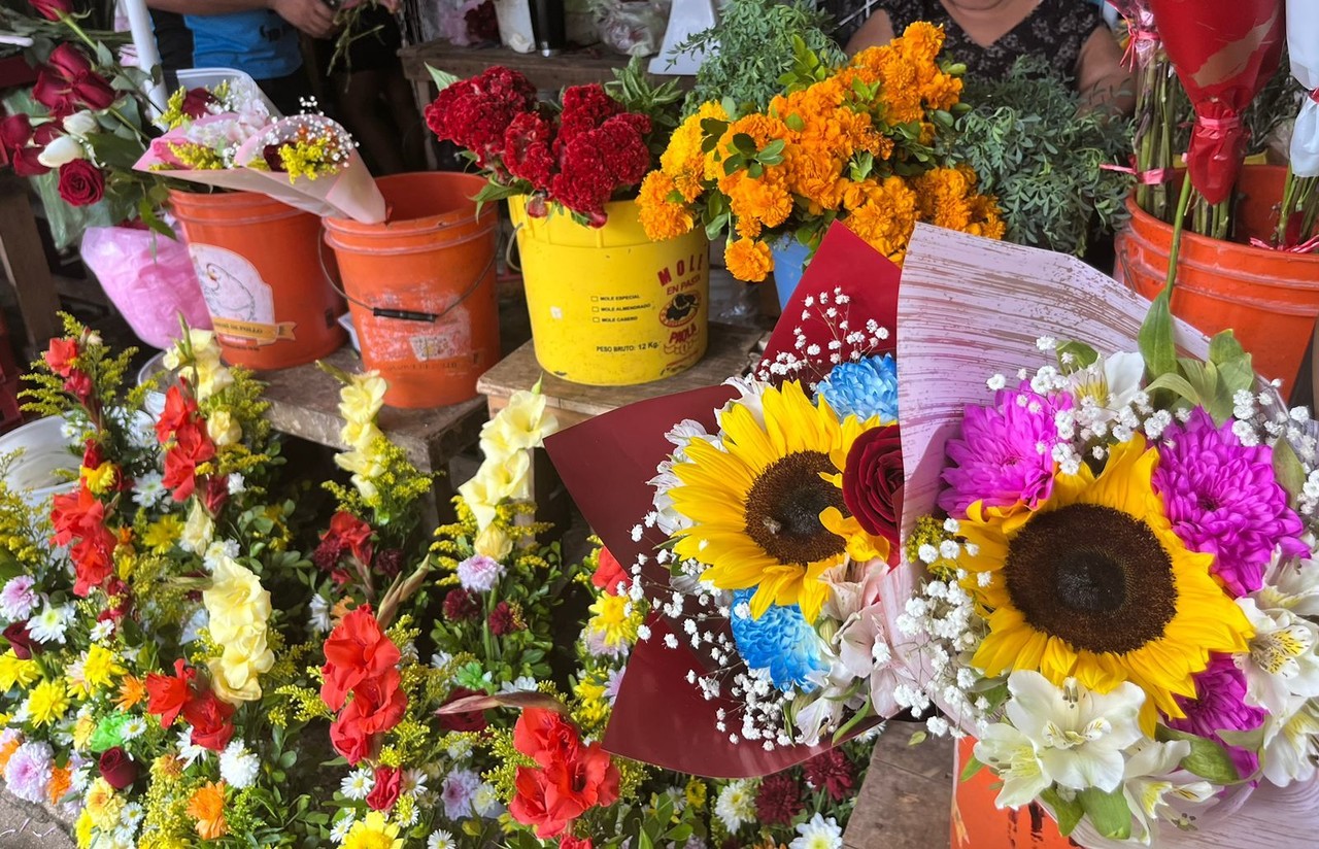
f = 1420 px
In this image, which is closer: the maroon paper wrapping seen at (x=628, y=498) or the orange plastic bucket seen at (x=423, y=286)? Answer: maroon paper wrapping
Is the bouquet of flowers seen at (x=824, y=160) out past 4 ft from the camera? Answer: yes
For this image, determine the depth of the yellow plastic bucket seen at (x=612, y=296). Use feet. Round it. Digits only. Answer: 6
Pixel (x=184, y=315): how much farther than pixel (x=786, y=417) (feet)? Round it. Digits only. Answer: 4
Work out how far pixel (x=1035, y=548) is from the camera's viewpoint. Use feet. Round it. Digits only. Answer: 4
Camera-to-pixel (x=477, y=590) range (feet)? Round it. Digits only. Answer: 6
